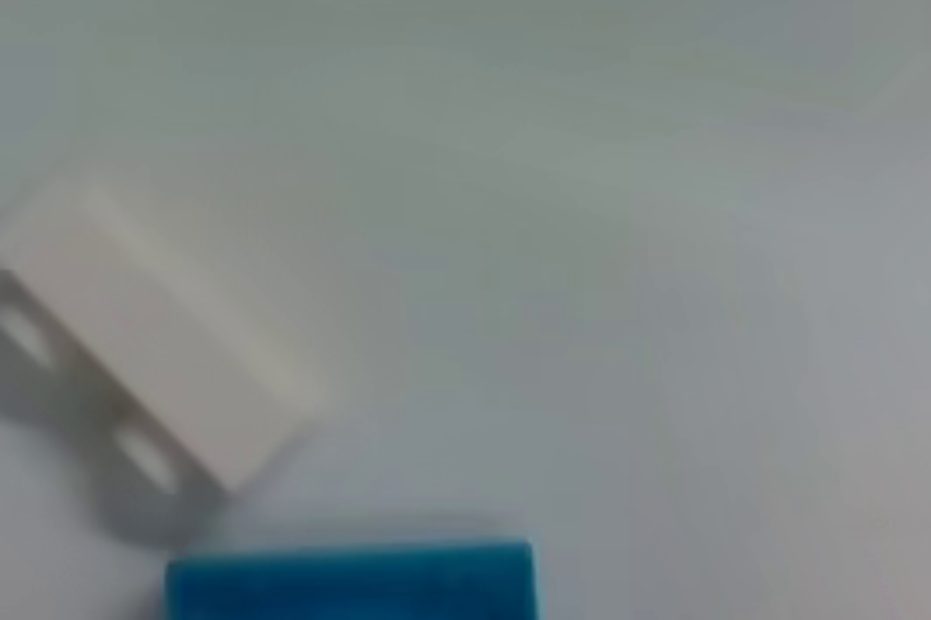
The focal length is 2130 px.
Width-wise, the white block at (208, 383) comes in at 1.1 cm.
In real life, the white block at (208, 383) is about 3.0 cm long.
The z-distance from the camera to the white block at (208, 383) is 18.4 cm.
